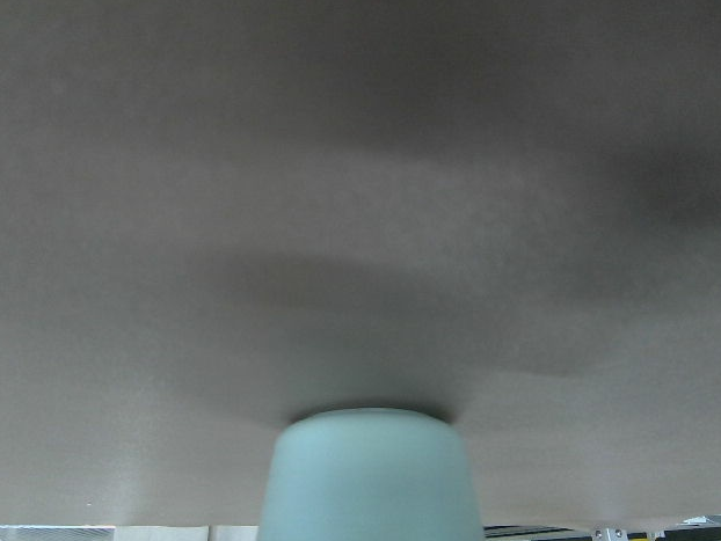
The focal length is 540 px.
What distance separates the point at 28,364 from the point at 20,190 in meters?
0.068

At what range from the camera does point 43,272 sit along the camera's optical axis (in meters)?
0.079

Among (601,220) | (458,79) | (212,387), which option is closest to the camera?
(458,79)

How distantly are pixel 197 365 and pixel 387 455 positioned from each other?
4.9 cm

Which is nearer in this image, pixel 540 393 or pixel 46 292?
pixel 46 292

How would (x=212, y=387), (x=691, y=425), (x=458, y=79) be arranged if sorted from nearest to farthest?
(x=458, y=79) < (x=212, y=387) < (x=691, y=425)

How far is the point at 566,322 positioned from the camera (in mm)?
98

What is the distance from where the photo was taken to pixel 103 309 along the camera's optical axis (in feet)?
0.297

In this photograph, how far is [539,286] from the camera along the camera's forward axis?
0.085 meters

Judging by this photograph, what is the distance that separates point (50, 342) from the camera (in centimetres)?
10.3

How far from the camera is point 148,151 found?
0.184 ft

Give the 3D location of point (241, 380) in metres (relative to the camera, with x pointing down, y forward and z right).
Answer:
(0.026, 0.126, -0.028)

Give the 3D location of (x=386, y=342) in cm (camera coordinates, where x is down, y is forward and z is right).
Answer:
(1.4, 10.5, 0.5)

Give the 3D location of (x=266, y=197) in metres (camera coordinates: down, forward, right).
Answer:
(-0.009, 0.063, -0.011)

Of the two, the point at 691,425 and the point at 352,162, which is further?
the point at 691,425

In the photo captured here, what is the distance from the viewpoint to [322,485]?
0.124 m

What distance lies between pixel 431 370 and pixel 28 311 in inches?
3.13

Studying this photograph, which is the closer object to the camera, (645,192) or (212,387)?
(645,192)

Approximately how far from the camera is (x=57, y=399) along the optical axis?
138 mm

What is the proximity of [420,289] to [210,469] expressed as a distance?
198mm

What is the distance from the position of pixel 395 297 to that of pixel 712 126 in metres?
0.049

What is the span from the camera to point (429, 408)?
5.97 inches

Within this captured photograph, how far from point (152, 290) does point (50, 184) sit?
27 millimetres
